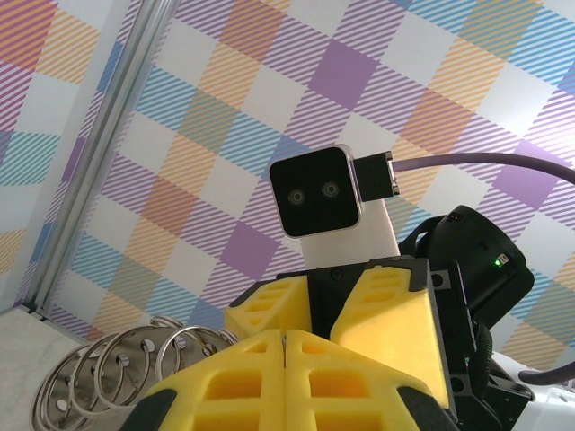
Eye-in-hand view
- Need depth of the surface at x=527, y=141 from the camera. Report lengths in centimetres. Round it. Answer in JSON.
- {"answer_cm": 57}
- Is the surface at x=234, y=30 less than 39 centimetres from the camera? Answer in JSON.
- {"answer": false}
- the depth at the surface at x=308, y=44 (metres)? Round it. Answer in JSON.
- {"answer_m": 0.59}
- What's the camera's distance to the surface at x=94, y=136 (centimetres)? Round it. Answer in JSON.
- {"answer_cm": 63}
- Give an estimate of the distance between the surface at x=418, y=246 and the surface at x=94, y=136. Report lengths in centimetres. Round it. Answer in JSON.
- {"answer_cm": 60}
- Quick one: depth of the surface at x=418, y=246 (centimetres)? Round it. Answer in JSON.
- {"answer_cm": 25}
